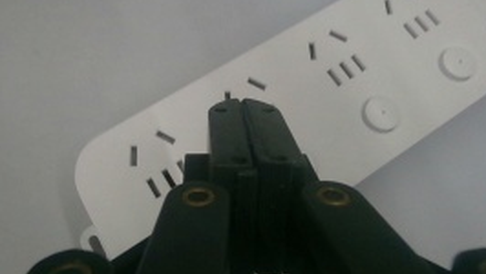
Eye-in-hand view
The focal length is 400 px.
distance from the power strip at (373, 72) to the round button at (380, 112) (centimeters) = 1.8
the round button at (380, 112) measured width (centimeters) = 1.4
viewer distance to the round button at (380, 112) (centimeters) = 15.6
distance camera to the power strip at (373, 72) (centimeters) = 16.3
